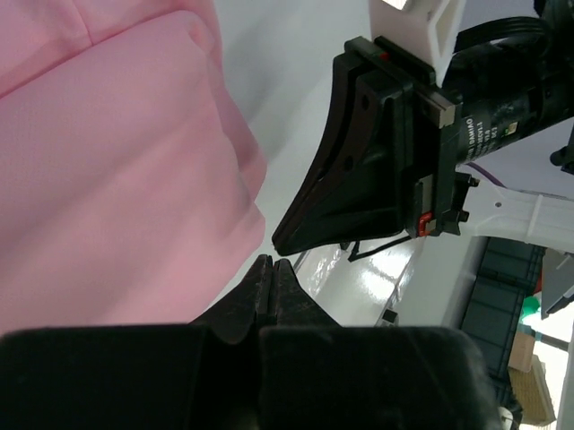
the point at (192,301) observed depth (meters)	0.234
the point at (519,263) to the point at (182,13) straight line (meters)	2.694
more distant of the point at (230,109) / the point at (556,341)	point at (556,341)
